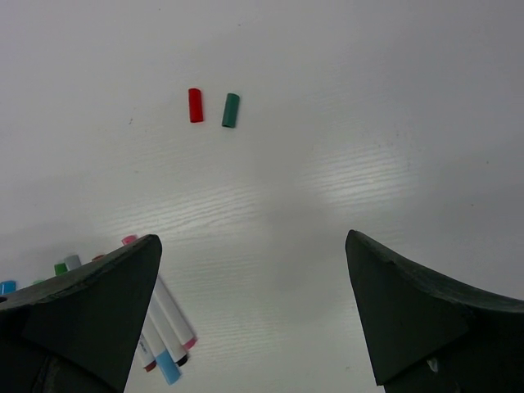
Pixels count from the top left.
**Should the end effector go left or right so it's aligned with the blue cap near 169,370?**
Left

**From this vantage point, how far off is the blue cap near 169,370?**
30.6 centimeters

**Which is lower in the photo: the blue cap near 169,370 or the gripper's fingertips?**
The blue cap near 169,370

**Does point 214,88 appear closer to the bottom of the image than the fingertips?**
No

